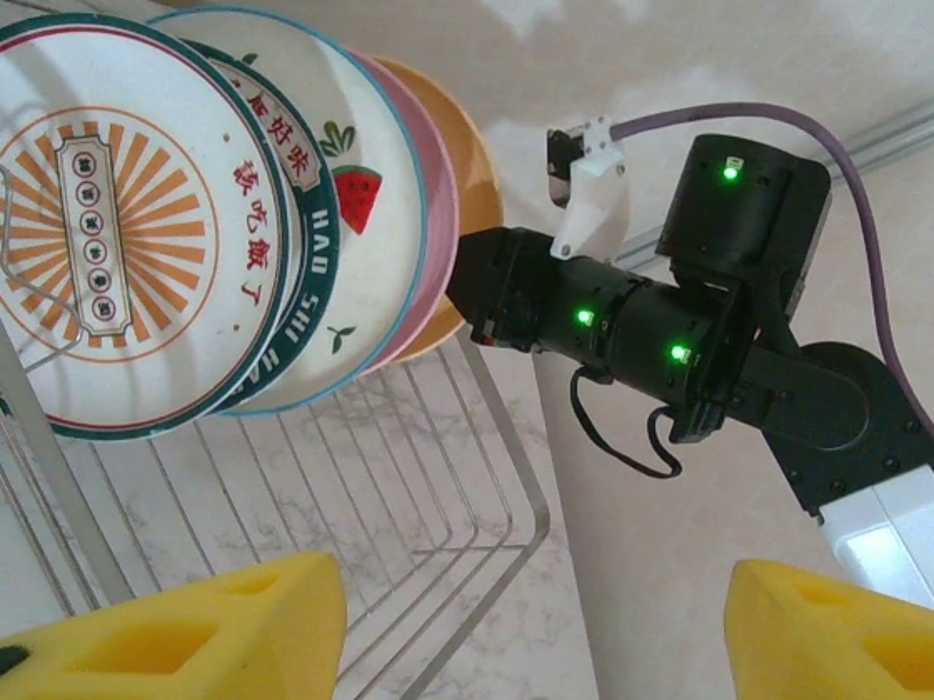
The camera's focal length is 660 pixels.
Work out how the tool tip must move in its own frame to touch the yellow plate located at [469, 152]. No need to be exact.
45 millimeters to the left, 2 millimeters up and 345 millimeters forward
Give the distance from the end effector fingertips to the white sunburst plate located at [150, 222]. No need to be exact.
approximately 277 millimeters
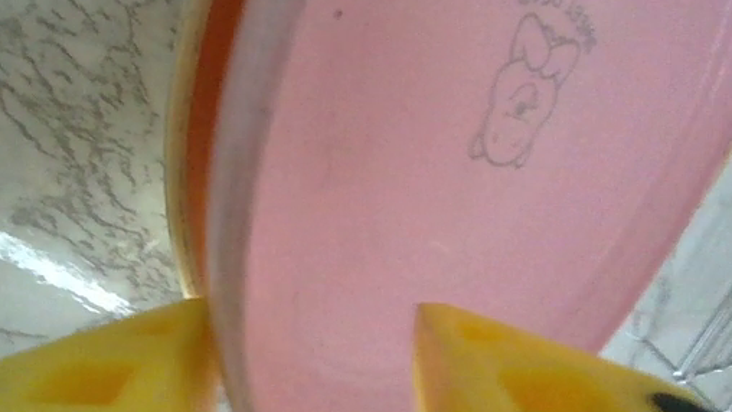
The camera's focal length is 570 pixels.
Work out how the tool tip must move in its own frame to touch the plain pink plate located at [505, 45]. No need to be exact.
41 millimeters to the right, 32 millimeters up and 55 millimeters forward
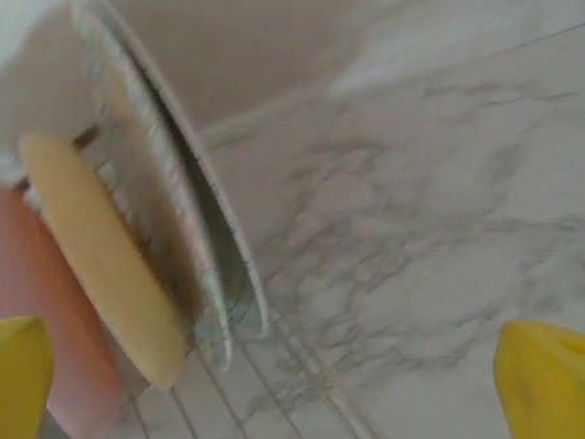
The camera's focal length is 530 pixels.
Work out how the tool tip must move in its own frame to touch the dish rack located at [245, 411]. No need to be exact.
20 millimeters to the left, 262 millimeters down and 193 millimeters forward
